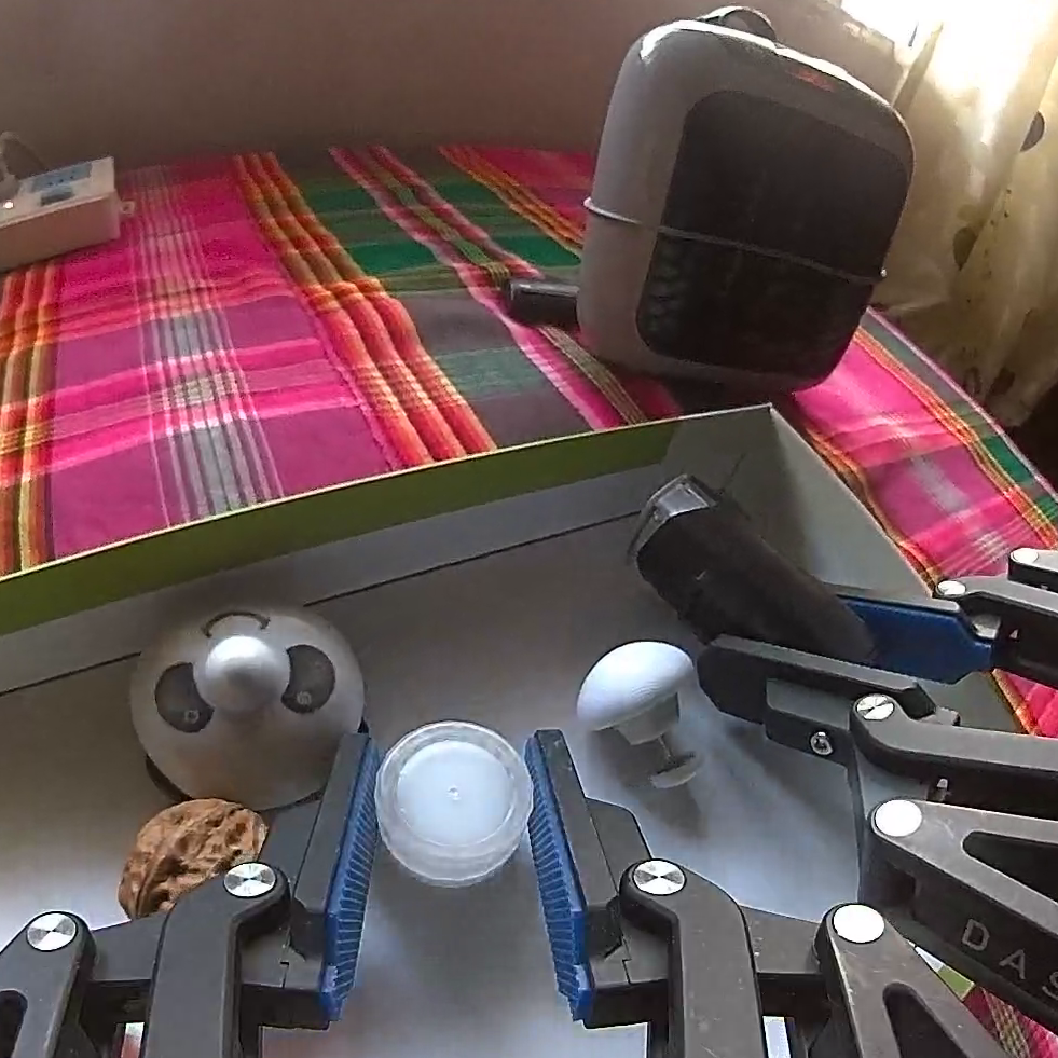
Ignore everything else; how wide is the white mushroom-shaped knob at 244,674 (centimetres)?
1.6 centimetres.
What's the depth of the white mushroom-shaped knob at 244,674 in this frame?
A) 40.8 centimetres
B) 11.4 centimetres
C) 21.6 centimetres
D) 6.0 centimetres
B
